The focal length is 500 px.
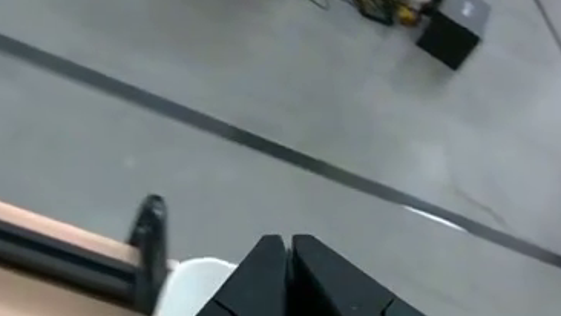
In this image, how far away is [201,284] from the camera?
10.02 inches

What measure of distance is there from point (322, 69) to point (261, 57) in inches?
11.85

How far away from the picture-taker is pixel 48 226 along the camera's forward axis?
11.89 inches

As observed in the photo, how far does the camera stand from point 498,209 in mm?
2110

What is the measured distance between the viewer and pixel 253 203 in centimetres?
158.5

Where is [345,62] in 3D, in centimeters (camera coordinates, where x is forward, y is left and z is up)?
(237.5, -30.0, 44.5)

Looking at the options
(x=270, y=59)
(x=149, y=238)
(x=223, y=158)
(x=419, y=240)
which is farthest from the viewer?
(x=270, y=59)

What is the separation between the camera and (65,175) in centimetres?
136.3

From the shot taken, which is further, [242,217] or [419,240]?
[419,240]

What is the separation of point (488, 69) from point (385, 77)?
34.84 inches

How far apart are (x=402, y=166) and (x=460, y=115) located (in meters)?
0.650

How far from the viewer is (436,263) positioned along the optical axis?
1.745m

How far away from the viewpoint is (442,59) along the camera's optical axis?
9.135 ft

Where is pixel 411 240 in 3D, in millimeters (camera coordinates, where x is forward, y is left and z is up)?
(1770, -456, -288)

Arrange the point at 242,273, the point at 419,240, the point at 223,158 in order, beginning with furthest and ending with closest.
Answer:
the point at 419,240 > the point at 223,158 > the point at 242,273

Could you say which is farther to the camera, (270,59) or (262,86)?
(270,59)

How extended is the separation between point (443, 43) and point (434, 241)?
1.329m

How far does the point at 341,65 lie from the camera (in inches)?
92.21

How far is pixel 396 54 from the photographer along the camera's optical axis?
2626 mm

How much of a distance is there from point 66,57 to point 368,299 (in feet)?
5.863

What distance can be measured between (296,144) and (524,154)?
4.283 ft

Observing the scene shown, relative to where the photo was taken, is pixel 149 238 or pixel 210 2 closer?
pixel 149 238

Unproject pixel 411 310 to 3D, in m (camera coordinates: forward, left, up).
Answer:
(0.071, -0.018, -0.022)
